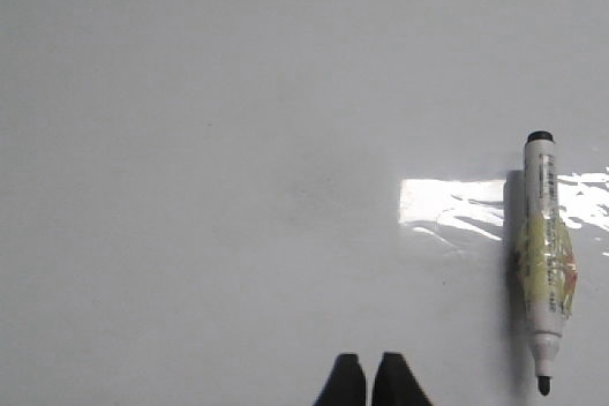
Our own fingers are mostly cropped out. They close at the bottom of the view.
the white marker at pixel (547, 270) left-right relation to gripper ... right
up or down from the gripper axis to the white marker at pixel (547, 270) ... down
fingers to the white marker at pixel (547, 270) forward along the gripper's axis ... 5.5 inches
